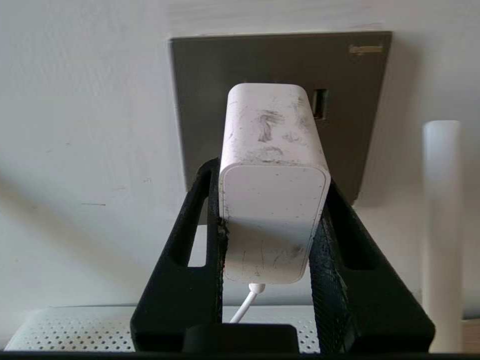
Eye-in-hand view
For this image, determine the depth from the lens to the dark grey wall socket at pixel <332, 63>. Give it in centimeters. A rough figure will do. Looks like 13 centimeters.
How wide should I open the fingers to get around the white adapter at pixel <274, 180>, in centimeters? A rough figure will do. Probably around 3 centimeters.
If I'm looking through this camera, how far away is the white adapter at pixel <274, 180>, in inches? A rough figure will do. Roughly 3 inches from the viewpoint.
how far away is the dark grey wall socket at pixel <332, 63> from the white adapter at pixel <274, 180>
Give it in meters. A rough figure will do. About 0.07 meters apart.
